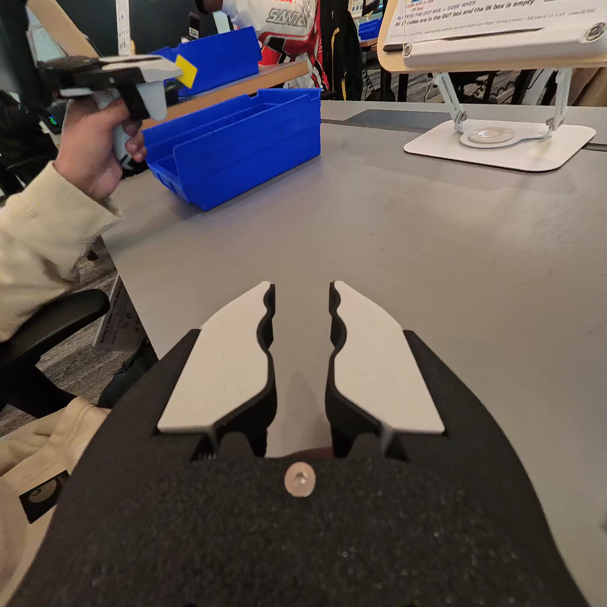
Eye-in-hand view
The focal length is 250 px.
As far as I can tell, the surface at (272, 31) is 0.886 m from the camera.
Looking through the camera, the surface at (420, 123) is about 0.533 m away.
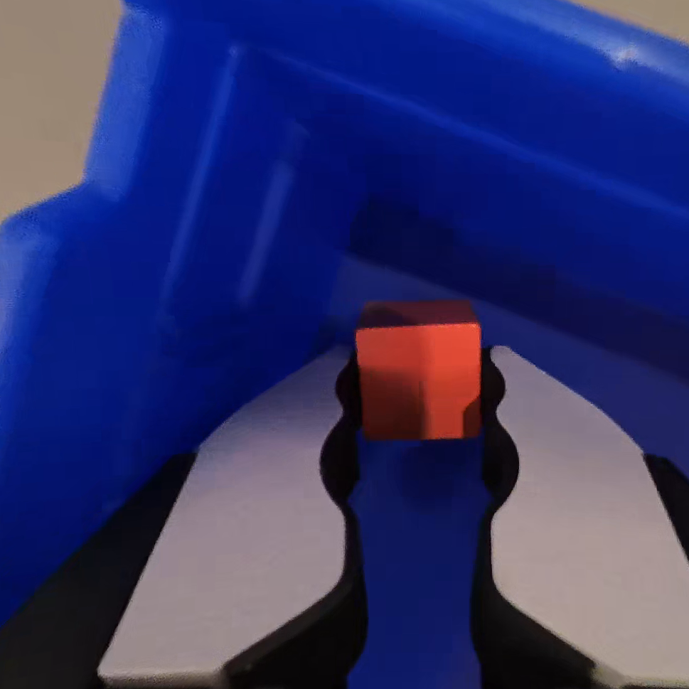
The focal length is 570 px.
As far as I can tell, the surface at (395, 581) is 0.169 m from the camera.
Looking through the camera, the surface at (578, 316) is about 0.149 m away.
